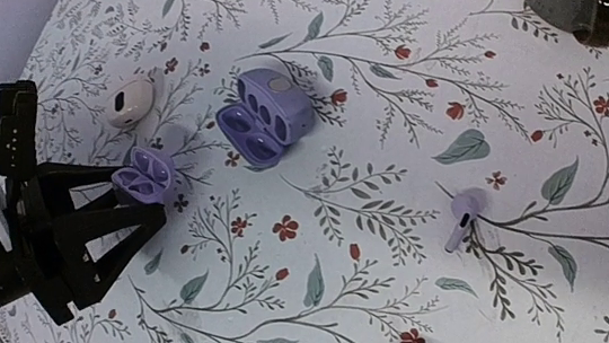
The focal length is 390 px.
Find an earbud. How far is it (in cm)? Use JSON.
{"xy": [466, 203], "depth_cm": 19.3}
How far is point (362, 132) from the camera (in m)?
0.239
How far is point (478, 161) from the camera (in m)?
0.206
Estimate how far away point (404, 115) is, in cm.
22.9
